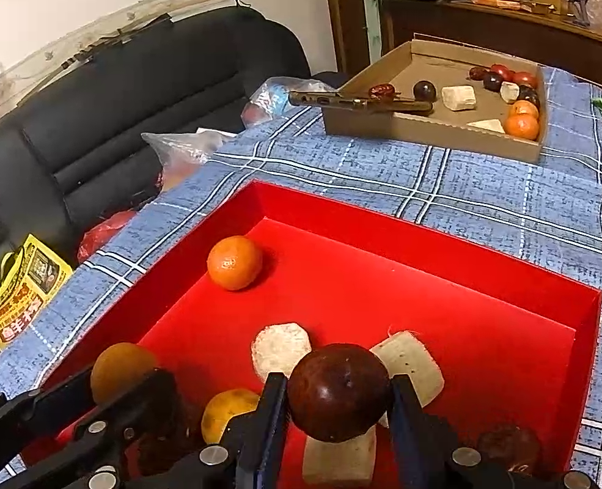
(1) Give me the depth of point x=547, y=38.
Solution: 60.2 centimetres.
